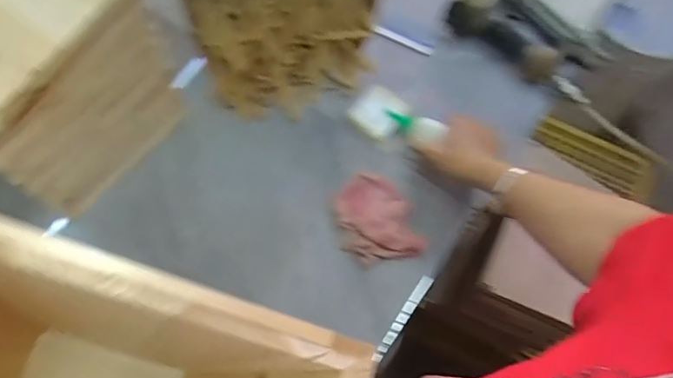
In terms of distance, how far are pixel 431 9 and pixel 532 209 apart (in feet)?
1.917

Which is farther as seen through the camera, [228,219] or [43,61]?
[228,219]

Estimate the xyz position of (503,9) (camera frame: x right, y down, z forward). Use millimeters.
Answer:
(270, -292, 863)

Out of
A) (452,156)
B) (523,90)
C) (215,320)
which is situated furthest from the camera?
(523,90)

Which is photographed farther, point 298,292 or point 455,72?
point 455,72

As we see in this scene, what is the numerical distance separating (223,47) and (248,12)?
6.2cm

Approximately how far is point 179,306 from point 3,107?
38.3 centimetres

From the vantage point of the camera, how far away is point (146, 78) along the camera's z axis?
0.690 m

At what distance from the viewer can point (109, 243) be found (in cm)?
71.6

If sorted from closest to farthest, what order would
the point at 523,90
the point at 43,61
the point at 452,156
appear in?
the point at 43,61 < the point at 452,156 < the point at 523,90

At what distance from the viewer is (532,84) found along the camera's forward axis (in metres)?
0.832

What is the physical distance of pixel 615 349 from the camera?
0.297 metres

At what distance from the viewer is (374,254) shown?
27.85 inches

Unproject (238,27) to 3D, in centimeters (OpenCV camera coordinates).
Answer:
(-14.6, -23.7, 73.8)

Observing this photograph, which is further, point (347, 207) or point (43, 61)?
point (347, 207)

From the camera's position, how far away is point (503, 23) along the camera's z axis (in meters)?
0.862

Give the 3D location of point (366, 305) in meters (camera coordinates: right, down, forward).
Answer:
(0.043, 0.176, 0.746)

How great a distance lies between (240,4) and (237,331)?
59.4cm

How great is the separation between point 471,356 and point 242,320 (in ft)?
3.381

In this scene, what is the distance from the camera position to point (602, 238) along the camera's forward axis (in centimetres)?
47.8

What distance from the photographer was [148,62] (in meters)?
0.684

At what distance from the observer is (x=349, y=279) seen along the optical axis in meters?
0.739

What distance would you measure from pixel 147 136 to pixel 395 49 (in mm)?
442
